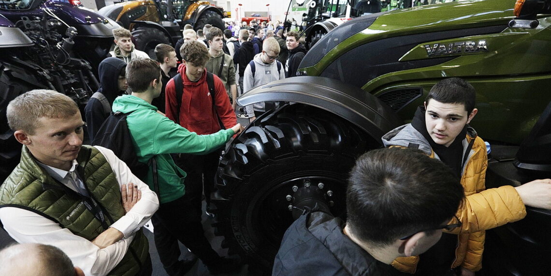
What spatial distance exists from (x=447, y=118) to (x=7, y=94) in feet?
13.0

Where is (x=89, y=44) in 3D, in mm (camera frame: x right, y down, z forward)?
(-3216, -1606, 5062)

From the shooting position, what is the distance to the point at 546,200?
4.14ft

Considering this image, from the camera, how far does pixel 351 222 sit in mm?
944

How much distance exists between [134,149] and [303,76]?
1.22 metres

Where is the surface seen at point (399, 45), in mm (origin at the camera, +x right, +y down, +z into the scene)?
(852, -633, 2016)

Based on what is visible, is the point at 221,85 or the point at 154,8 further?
the point at 154,8

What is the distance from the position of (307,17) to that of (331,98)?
6120 mm

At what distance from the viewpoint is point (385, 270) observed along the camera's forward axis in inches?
35.9

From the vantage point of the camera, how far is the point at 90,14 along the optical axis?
510cm

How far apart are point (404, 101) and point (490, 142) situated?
2.13ft

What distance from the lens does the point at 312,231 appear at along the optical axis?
3.31ft

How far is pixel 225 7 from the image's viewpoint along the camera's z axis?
76.0 ft

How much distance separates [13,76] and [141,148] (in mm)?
2455

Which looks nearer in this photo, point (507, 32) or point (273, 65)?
point (507, 32)

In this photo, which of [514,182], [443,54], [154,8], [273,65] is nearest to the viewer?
[514,182]

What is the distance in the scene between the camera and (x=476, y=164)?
146 cm

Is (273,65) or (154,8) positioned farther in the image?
(154,8)

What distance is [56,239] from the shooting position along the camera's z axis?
3.91ft

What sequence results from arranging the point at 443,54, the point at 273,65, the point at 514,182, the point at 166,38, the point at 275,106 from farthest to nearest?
1. the point at 166,38
2. the point at 273,65
3. the point at 275,106
4. the point at 443,54
5. the point at 514,182

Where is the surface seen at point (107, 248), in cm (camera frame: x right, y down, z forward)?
(-76, 50, 132)

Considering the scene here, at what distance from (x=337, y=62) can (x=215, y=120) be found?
1342 millimetres

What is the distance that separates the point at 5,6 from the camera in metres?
4.07
